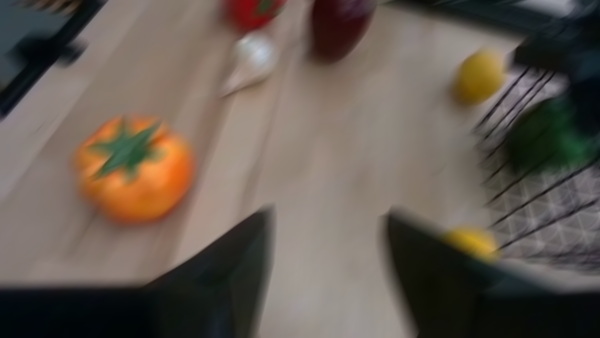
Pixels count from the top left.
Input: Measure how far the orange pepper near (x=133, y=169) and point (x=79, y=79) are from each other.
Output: They're about 17.3 centimeters apart.
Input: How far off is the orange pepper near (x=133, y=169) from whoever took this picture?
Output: 20.7 centimeters or so.
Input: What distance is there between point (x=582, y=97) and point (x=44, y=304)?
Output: The distance is about 37.6 centimeters.
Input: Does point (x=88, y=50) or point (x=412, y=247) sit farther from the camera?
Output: That would be point (x=88, y=50).
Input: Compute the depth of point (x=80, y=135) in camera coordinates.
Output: That's 27.5 centimeters.
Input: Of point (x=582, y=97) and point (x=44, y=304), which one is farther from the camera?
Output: point (x=582, y=97)
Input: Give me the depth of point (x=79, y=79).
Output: 30.5 centimeters, roughly.
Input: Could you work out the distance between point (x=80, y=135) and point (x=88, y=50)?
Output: Straight line: 11.4 centimeters.
